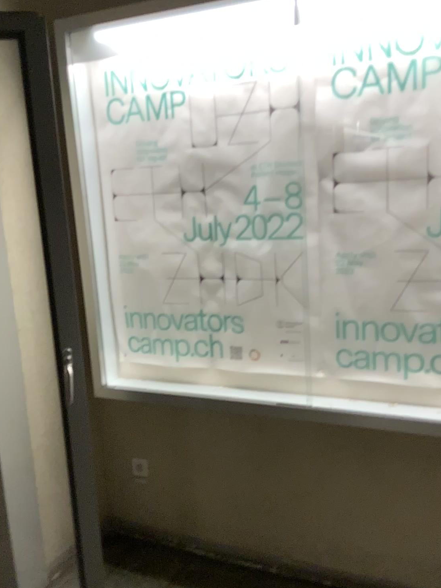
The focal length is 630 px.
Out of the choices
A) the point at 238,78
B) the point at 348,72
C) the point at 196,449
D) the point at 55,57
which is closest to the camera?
the point at 348,72

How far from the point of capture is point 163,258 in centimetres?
252

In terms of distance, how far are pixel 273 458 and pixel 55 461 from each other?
92 centimetres

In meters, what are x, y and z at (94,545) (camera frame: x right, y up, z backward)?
(-0.43, -0.86, -2.15)

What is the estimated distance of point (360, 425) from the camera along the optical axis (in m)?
2.28

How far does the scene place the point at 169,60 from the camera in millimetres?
2314

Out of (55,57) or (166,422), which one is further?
(166,422)

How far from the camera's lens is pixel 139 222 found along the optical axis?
255 cm

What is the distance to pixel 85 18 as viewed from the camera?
2379 millimetres

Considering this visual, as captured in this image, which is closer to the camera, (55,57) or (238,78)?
(238,78)

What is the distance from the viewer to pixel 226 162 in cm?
234

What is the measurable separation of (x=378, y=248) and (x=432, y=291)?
228 millimetres

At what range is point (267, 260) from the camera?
233cm

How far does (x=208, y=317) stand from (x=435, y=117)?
43.3 inches

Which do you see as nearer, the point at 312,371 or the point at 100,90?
the point at 312,371

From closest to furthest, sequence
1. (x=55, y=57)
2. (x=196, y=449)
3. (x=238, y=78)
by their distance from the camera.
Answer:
(x=238, y=78) → (x=55, y=57) → (x=196, y=449)

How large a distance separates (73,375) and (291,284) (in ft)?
2.75

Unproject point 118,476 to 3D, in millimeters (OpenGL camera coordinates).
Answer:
(-471, -842, -2887)

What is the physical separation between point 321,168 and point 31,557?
1.89 metres

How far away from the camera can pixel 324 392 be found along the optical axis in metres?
2.33

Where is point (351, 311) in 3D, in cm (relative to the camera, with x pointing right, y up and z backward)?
(47, -6, -223)

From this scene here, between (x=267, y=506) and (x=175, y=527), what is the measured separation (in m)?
0.49

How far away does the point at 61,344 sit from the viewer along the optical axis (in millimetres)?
2058
